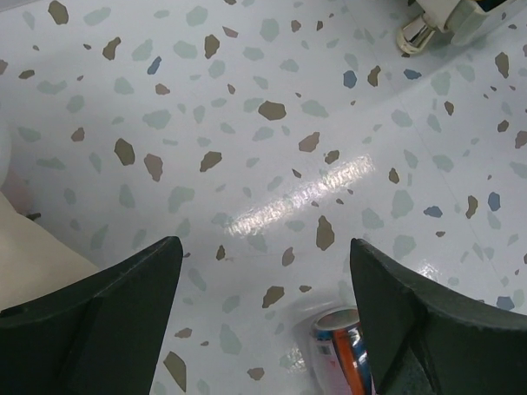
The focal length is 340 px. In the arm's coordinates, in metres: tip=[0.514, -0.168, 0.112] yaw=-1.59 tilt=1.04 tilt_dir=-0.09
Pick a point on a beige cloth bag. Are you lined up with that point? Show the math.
Beige cloth bag: at (39, 265)
Spot straight below the gripper: (253, 250)
Offset right in the image: about -0.078 m
Offset up in the image: about -0.008 m
Image right, in the arm's axes = (cos(yaw), sin(yaw)) = (cos(-1.59), sin(-1.59)) = (-0.019, -1.000)
Image up, in the arm's axes = (-sin(yaw), cos(yaw)) = (1.000, -0.019)
Move = offset right * image right + offset up * image up = -0.078 * (-0.019, -1.000) + (-0.008) * (1.000, -0.019) = (-0.007, 0.078) m
Goal = tip + move = (0.514, -0.168) + (-0.007, 0.078) = (0.507, -0.090) m
Distance to move = sqrt((-0.007)^2 + 0.078^2) = 0.078 m
Lined up (within 0.02 m)? 0.078 >= 0.02, so no
